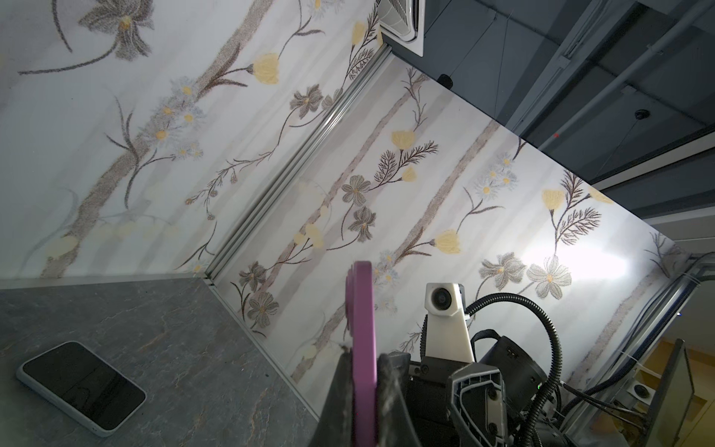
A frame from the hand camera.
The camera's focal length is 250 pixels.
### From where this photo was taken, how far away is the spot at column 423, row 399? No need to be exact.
Estimated at 23 cm.

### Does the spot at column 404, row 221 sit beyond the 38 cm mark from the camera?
Yep

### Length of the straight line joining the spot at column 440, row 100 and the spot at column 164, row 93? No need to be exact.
Around 73 cm.

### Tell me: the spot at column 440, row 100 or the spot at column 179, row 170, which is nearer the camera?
The spot at column 179, row 170 is closer.

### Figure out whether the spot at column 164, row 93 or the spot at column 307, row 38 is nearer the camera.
The spot at column 164, row 93 is in front.

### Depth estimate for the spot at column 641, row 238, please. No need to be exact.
66 cm.

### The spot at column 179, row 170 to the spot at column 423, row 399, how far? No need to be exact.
Estimated: 65 cm.

